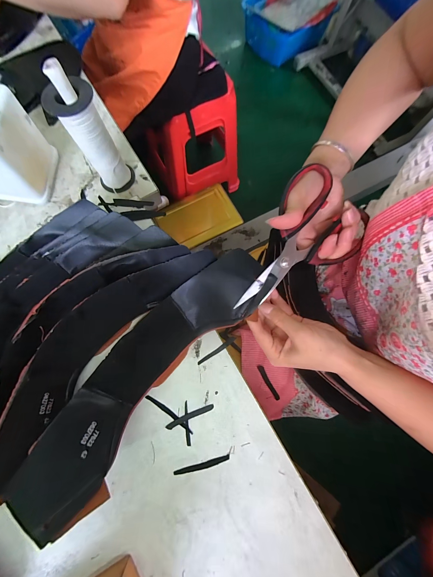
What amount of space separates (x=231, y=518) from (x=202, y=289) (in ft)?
0.879

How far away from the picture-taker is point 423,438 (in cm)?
24.9

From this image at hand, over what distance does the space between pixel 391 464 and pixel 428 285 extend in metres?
1.273

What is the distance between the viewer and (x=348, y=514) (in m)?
0.933

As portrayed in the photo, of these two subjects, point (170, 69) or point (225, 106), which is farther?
point (225, 106)

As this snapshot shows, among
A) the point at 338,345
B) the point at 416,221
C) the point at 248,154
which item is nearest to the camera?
the point at 416,221

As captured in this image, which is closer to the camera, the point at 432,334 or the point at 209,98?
the point at 432,334

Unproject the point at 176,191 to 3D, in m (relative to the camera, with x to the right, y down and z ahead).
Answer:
(-0.191, -0.461, 1.102)

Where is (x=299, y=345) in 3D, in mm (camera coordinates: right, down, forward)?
(89, 61, 249)

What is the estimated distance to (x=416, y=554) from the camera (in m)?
0.811

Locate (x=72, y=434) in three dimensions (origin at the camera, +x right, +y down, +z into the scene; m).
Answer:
(-0.150, 0.152, 0.242)

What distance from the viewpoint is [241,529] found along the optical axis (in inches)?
10.56

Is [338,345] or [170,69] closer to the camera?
[338,345]

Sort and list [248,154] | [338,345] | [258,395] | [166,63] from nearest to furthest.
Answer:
[338,345] < [258,395] < [166,63] < [248,154]

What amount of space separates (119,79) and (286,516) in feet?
3.150

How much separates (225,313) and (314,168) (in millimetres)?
196

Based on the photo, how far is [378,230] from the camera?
239 millimetres

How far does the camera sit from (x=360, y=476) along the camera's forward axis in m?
1.016

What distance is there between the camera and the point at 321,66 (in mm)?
1544

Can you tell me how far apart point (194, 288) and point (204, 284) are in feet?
0.044

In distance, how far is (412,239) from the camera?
0.674ft

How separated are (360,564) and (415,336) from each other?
117.8 centimetres

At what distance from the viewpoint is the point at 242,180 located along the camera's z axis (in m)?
1.253
